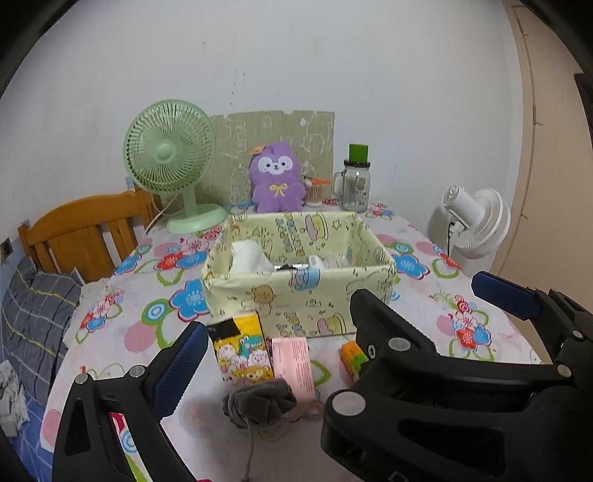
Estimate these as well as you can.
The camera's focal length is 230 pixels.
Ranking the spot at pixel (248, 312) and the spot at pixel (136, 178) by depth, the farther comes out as the spot at pixel (136, 178).
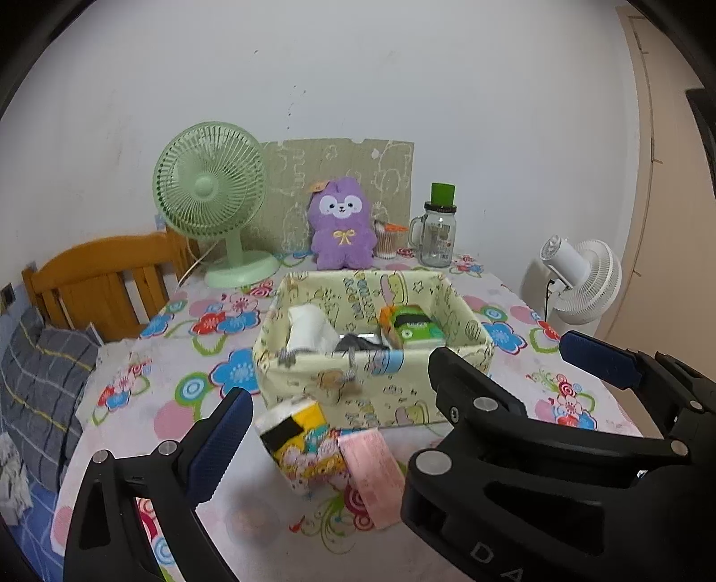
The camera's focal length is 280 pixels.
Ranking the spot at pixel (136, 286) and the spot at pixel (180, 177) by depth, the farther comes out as the spot at pixel (136, 286).
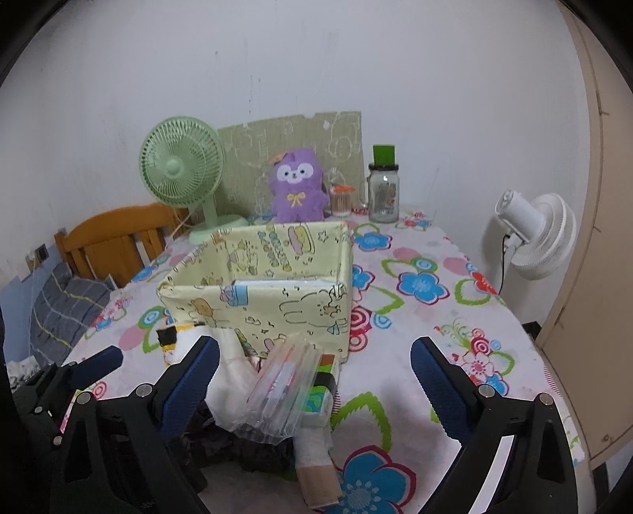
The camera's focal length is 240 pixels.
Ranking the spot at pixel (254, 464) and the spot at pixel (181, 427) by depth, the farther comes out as the spot at pixel (254, 464).
